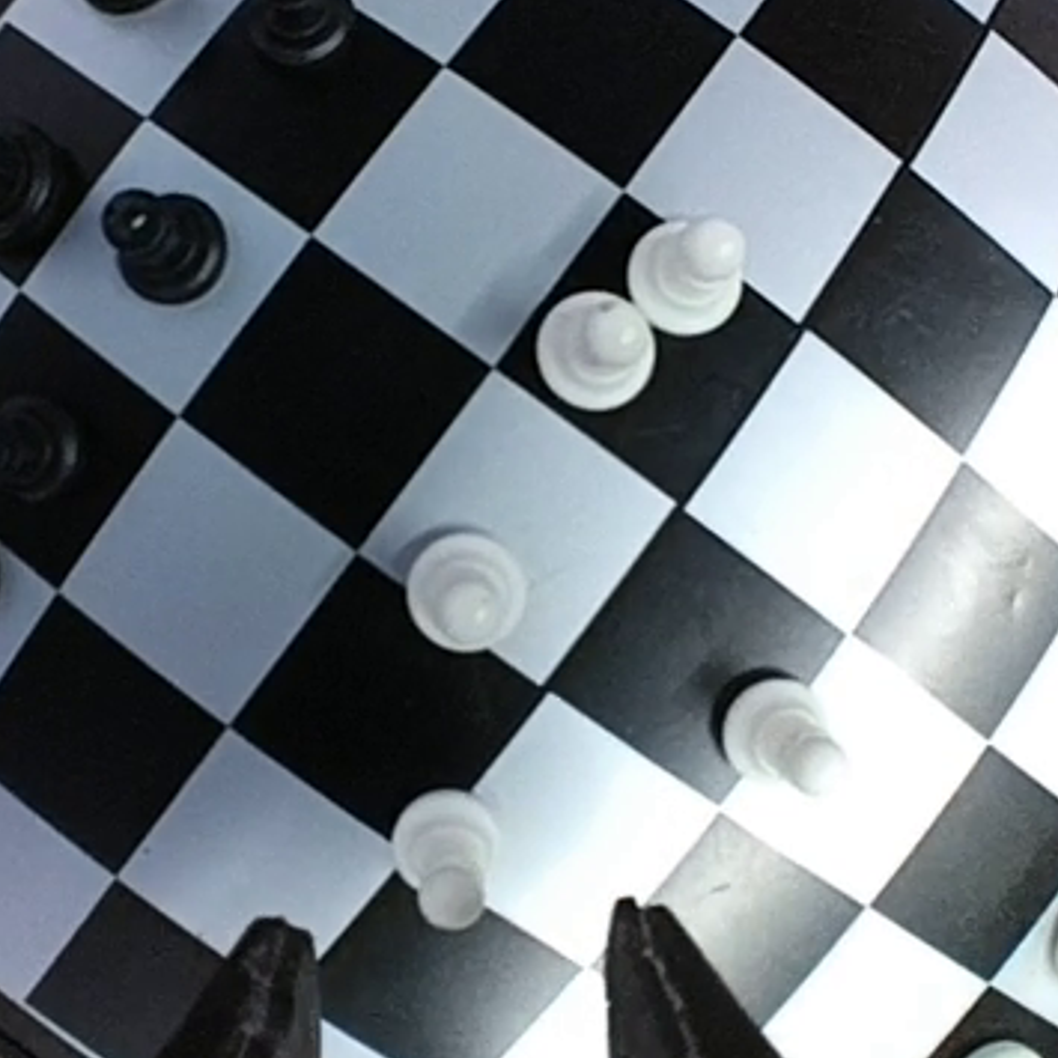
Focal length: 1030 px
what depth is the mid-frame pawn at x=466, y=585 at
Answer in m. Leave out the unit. 0.135
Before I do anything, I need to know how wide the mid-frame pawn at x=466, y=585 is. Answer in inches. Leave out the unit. 0.6
